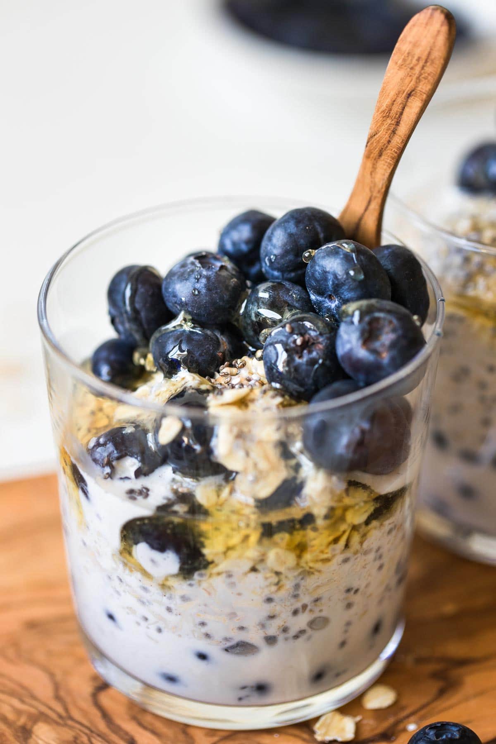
Order the blueberry at (358, 433) and the scattered oat flake on board at (335, 727) by distance to the camera: which is closest? Answer in JSON.
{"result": "blueberry"}
How far away does the clear glass cup at (232, 528) sit from the point where this was shot in meters? No need to be exact. Answer in JSON.
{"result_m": 0.21}
Measure how far the clear glass cup at (232, 528) and the glass rim at (201, 412) are from each other. In meters, please. No need to be exact. Answer in JSON.
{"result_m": 0.02}
Which is further off, the wooden spoon or the point at (492, 174)? Answer in JSON.
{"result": "point at (492, 174)"}
Estimate depth: the glass rim at (201, 412). In meters, please. No need to be exact. Answer in JSON.
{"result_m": 0.20}
How do the point at (209, 548) and the point at (492, 504) compare, which is closer to the camera? Answer in JSON.
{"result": "point at (209, 548)"}
The point at (293, 635) — depth in meters? No need to be exact. Answer in JSON.
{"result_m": 0.23}
